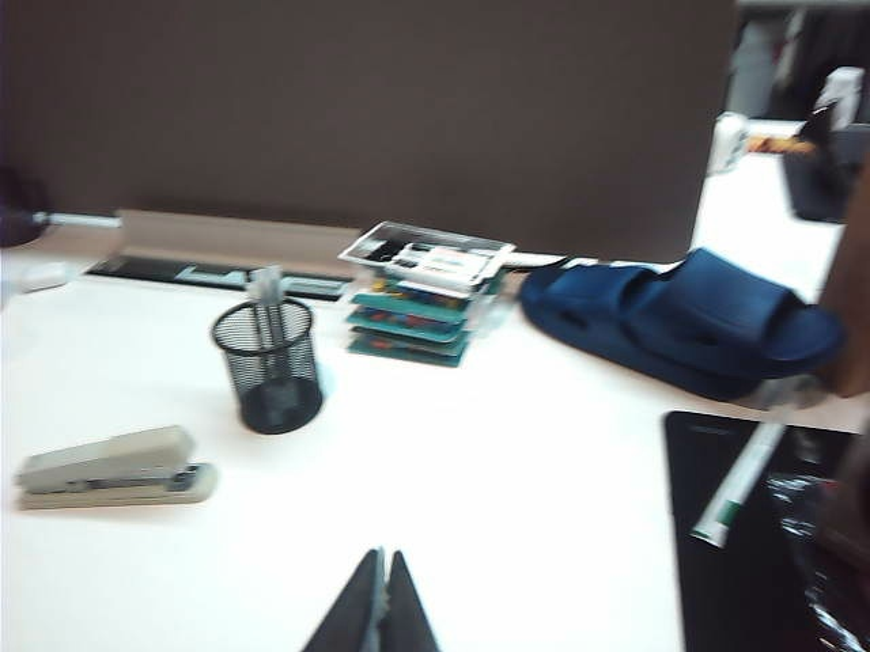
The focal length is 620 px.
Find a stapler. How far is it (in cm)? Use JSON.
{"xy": [143, 467], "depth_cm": 50.0}
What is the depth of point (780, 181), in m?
1.053
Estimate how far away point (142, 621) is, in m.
0.430
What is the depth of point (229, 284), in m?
0.817
